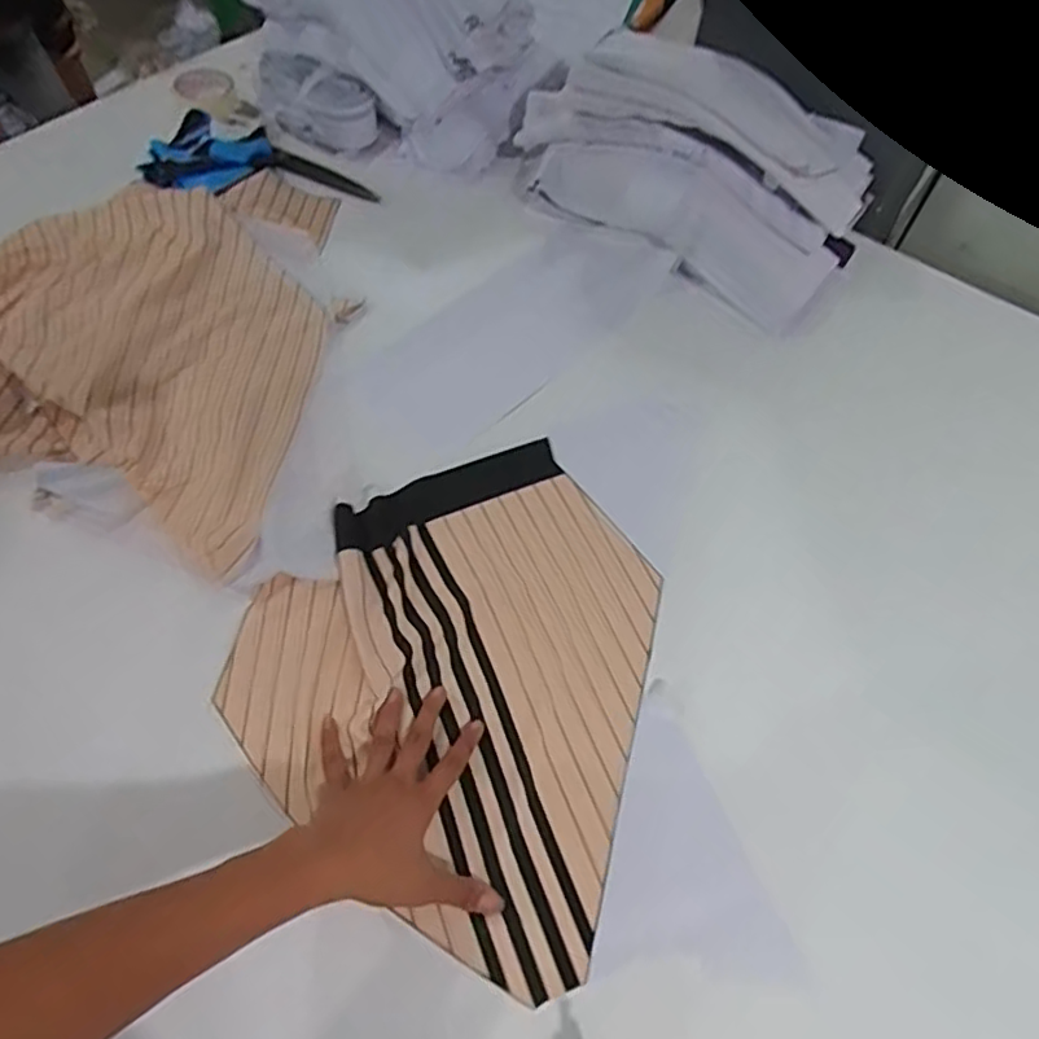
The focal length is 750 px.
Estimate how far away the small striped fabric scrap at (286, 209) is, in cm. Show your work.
Edges: (219, 195), (328, 239)
Actual span ≈ 14.6 cm
Span in the image = √((328 − 219)² + (239 − 195)²) = 118 px
Depth = focal length × actual span ÷ span in the image = 750 × 14.6 ÷ 118 = 92.8 cm
